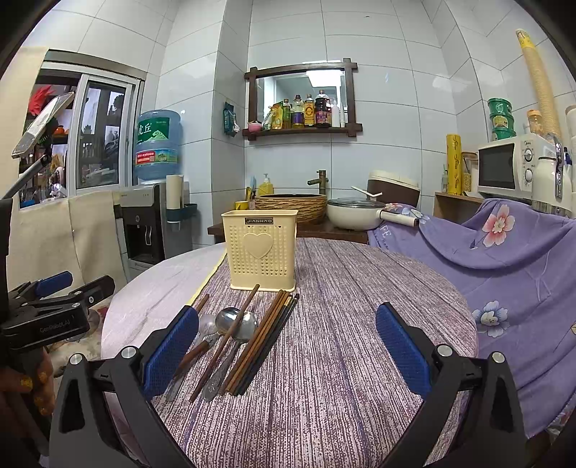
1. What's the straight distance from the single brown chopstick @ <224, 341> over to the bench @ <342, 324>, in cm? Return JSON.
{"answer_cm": 17.7}
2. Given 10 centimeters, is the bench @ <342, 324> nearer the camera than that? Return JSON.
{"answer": false}
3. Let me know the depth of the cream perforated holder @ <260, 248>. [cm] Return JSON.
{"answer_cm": 41.3}
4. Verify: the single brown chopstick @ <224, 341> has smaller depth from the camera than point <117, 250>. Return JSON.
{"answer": true}
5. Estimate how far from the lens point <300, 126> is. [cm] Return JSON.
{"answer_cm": 121.8}
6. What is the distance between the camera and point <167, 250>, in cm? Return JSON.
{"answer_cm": 103.0}
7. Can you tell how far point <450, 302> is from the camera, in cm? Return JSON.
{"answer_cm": 33.5}
